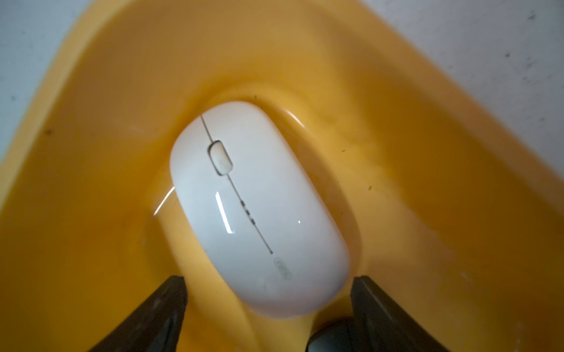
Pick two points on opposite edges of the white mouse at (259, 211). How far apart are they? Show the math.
Physical size ≈ 5.5 cm
Edges: (202, 246), (310, 181)
Apparent size = √((310 − 202)² + (246 − 181)²) = 126 px
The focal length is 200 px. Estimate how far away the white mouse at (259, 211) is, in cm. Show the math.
Distance from the camera = focal length × physical size / apparent size = 200 × 5.5 / 126 = 8.7 cm
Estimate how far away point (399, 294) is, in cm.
12.0
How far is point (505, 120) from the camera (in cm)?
10.4
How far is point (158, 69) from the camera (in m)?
0.07
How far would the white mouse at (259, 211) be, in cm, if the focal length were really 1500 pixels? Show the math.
Distance from the camera = focal length × physical size / apparent size = 1500 × 5.5 / 126 = 65.5 cm
